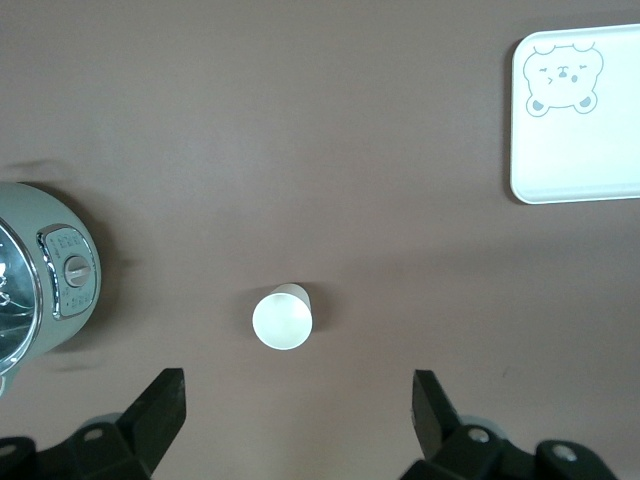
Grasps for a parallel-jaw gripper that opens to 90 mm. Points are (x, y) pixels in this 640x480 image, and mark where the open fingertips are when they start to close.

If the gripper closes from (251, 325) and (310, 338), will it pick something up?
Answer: Yes

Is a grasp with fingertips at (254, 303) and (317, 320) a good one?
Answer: Yes

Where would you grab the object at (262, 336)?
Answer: [[254, 301], [316, 324]]

